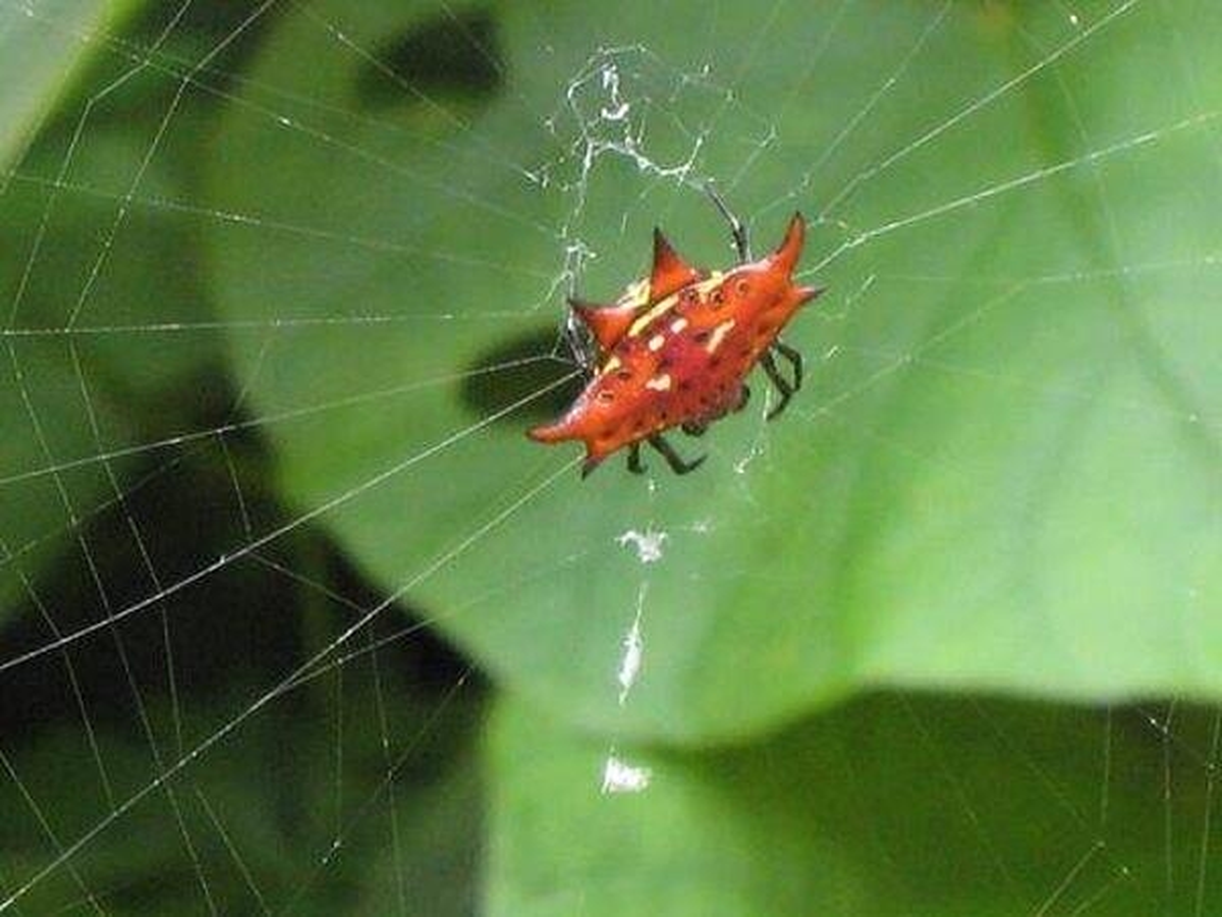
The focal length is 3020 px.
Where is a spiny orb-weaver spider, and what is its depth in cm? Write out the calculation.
Position in the image: (683, 349)
Endpoints: (536, 441), (805, 233)
Size in the image = √((805 − 536)² + (441 − 233)²) = 340 px
Real size ≈ 1.1 cm
Depth = focal length × real size / size in the image = 3020 × 1.1 / 340 = 9.8 cm
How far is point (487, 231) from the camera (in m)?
0.095
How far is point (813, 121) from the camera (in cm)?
9.6
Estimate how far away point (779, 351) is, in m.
0.098
